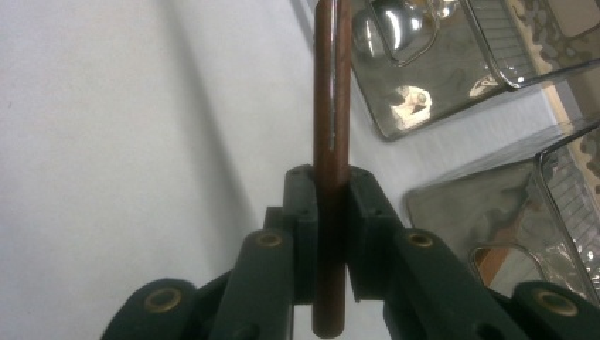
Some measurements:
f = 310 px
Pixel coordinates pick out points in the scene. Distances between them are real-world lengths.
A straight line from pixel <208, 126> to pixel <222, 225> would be 5 cm long.
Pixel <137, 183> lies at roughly 12 cm from the camera.
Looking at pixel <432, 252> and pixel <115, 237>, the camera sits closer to pixel <432, 252>.
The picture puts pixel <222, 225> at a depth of 13 cm.
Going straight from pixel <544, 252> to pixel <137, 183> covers 17 cm.
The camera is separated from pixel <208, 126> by 14 cm.
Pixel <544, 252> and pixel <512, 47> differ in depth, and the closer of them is pixel <544, 252>.
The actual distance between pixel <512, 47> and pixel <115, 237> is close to 37 cm.
